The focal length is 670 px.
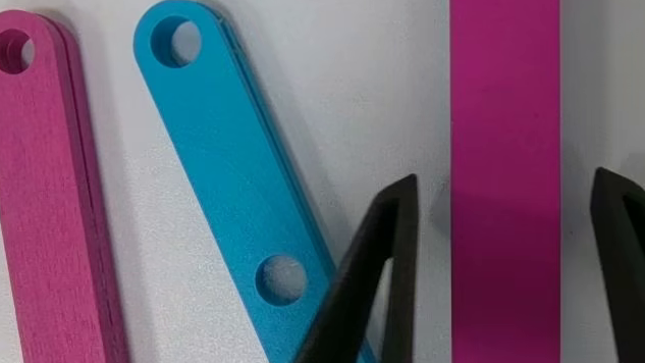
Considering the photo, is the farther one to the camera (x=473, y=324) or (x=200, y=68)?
(x=200, y=68)

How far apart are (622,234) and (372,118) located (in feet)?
0.18

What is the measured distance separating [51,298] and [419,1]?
0.311ft

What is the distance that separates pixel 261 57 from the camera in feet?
0.47

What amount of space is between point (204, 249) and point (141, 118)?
3.0 centimetres

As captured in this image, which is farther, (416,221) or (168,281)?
(168,281)

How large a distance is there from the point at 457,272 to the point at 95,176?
79 millimetres

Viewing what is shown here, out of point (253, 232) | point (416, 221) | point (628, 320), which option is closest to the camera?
point (628, 320)

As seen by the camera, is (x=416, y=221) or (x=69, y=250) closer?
(x=416, y=221)

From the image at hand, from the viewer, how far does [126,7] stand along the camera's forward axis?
0.15m

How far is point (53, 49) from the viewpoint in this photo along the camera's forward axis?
0.15 meters

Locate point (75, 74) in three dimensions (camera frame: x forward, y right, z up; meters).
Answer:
(0.151, -0.049, 0.022)

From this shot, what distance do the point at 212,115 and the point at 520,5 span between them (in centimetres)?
6.3

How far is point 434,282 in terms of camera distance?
0.424ft

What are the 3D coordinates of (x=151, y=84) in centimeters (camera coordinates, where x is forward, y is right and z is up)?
(14.1, -3.2, 1.9)

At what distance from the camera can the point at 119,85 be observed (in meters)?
0.15

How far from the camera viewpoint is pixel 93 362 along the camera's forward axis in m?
0.14

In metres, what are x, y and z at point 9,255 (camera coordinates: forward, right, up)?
(0.148, -0.062, -0.015)

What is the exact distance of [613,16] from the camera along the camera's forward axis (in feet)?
0.40

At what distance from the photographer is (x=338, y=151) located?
136mm

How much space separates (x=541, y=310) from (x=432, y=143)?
0.04 m

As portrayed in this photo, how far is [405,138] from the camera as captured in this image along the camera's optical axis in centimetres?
13.2

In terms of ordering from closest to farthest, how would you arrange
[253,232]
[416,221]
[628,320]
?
[628,320]
[416,221]
[253,232]
